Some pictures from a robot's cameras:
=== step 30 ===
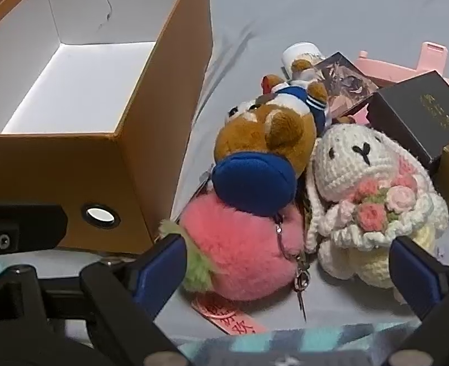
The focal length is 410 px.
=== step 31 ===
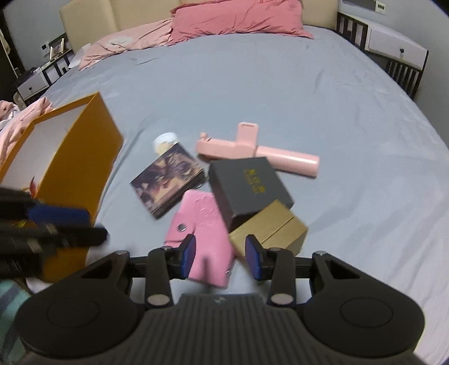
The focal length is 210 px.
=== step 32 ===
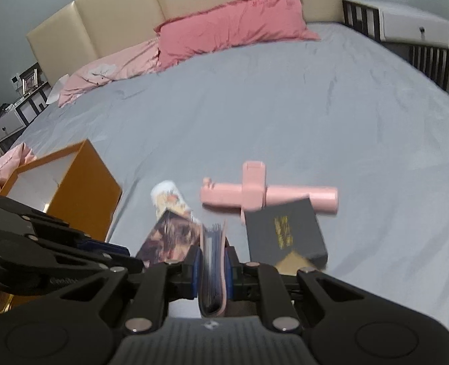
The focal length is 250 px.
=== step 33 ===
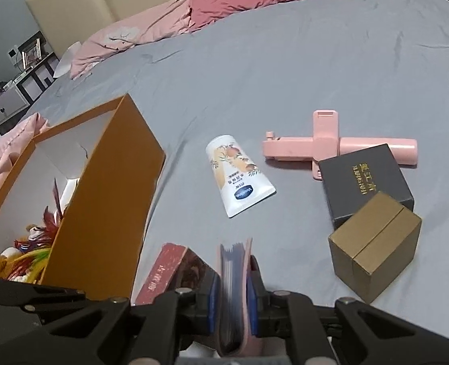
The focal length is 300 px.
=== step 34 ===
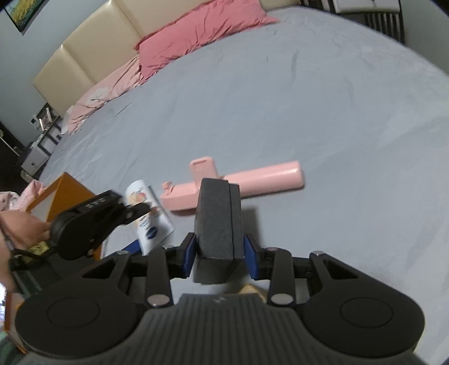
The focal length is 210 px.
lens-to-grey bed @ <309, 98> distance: 295 mm
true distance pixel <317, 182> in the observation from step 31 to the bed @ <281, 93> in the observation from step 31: 247 mm
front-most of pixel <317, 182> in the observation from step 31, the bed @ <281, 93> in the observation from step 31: pixel <317, 182> in the observation from step 31
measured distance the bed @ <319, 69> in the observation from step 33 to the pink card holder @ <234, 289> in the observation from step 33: 478 mm
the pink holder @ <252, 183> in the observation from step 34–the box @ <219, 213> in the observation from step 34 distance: 90 mm
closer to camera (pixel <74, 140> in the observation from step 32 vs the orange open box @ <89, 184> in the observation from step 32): the orange open box @ <89, 184> in the observation from step 32
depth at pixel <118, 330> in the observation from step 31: 39 mm
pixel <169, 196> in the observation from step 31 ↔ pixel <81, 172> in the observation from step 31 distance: 142 mm
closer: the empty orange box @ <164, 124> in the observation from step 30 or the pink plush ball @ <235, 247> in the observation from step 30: the pink plush ball
